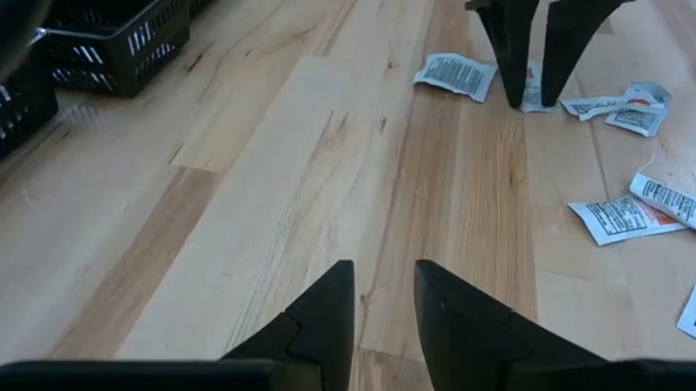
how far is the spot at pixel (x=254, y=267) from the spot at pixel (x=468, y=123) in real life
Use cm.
17.6 centimetres
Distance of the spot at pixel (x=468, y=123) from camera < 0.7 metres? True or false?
true
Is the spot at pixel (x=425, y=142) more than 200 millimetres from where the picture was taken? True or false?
true
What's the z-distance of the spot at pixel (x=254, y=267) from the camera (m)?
0.203 metres
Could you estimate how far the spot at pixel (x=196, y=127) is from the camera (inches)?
11.0 inches
